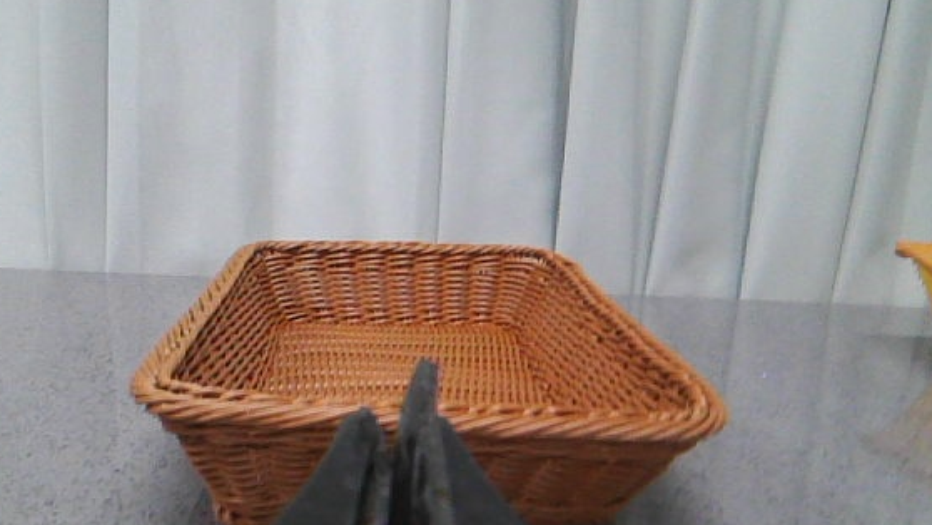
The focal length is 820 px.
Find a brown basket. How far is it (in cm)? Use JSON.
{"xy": [286, 358], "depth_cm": 54.3}
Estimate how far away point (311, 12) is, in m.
0.744
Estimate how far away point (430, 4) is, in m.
0.740
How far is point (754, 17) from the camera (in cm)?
77.0
